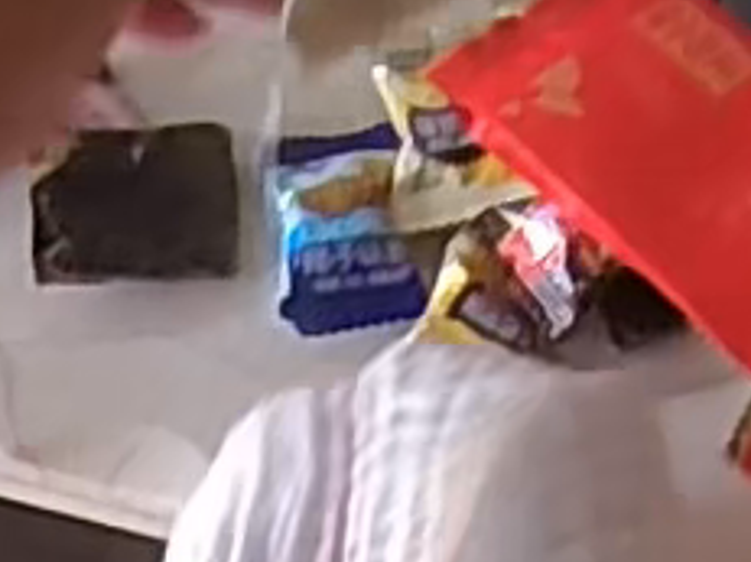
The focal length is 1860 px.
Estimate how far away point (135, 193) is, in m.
0.378
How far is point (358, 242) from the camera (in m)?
0.377
